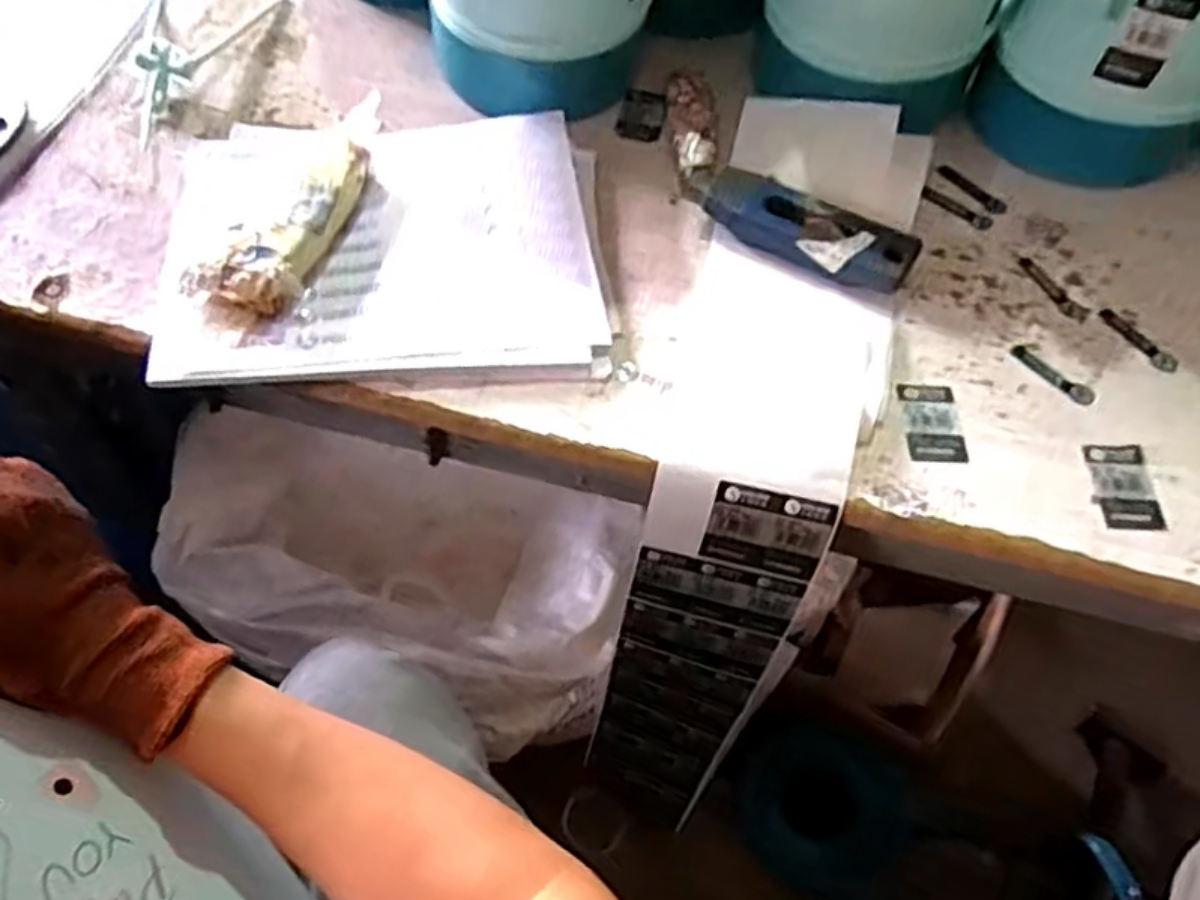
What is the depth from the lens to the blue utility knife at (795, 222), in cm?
56.5
